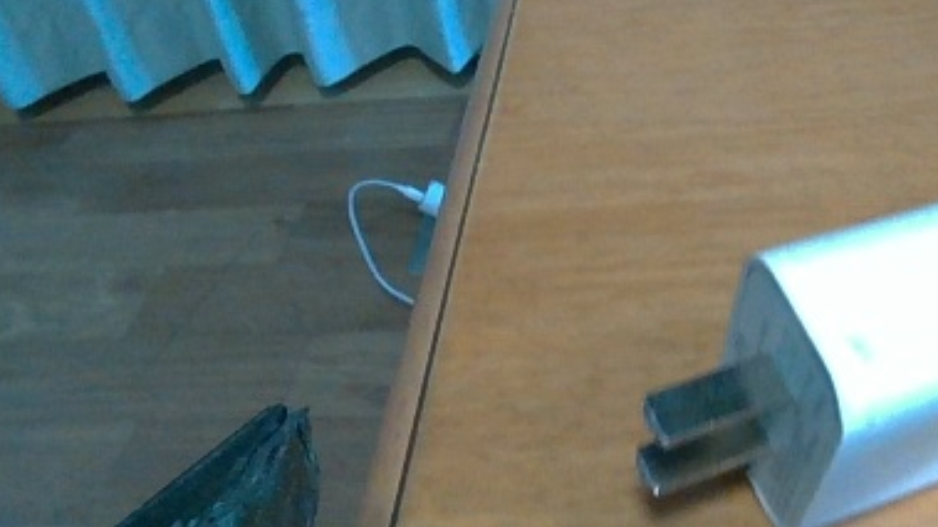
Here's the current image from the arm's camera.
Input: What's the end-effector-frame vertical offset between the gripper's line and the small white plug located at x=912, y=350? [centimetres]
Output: 0.7 up
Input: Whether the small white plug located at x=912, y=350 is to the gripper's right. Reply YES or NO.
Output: YES
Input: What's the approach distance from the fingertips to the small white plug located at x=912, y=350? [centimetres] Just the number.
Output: 0.8
